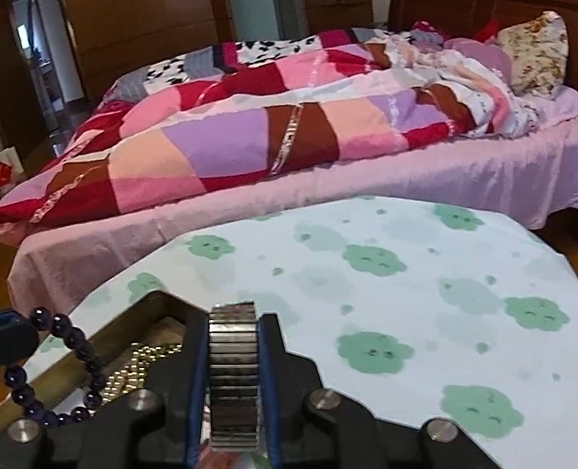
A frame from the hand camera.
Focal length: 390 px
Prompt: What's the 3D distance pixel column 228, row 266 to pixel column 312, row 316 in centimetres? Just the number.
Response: 12

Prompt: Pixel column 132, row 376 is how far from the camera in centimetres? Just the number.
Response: 30

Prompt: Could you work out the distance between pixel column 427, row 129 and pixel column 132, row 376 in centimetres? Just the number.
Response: 99

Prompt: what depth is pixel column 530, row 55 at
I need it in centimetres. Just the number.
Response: 121

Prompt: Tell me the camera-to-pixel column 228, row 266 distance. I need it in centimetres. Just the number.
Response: 43

